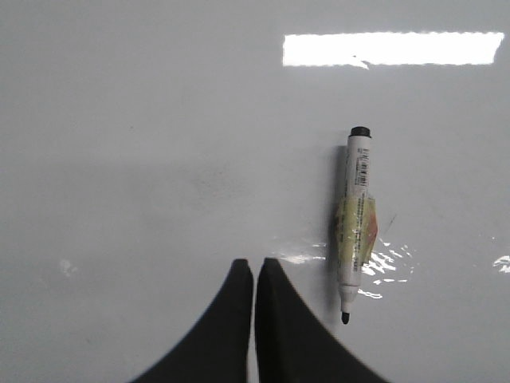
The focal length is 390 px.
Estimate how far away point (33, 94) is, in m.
0.28
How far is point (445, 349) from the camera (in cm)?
27.6
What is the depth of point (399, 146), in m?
0.29
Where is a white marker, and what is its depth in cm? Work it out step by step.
Location: (356, 233)
Edges: (357, 127), (357, 293)
Span in the image = 293 - 127 = 166 px
Physical span ≈ 10.7 cm
Depth = focal length × physical span / span in the image = 390 × 10.7 / 166 = 25.1 cm
